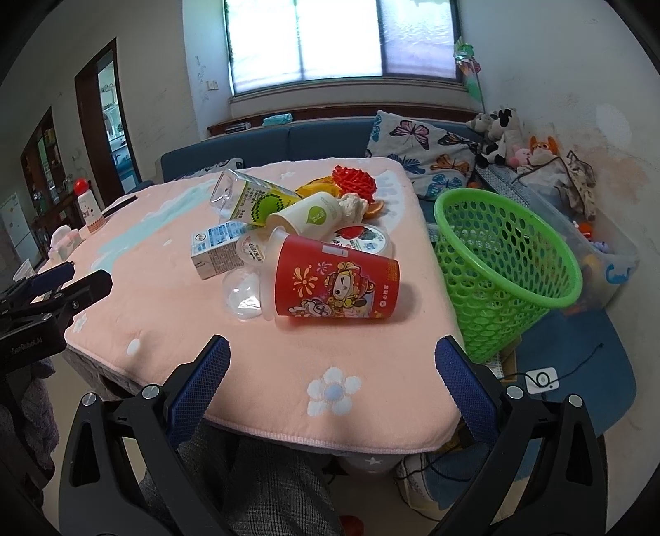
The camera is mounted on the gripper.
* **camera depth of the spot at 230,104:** 184 cm
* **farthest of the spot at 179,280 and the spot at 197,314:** the spot at 179,280
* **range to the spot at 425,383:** 18 cm
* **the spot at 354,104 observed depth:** 146 cm
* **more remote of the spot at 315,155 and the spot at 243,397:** the spot at 315,155
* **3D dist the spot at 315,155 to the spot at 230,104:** 125 cm
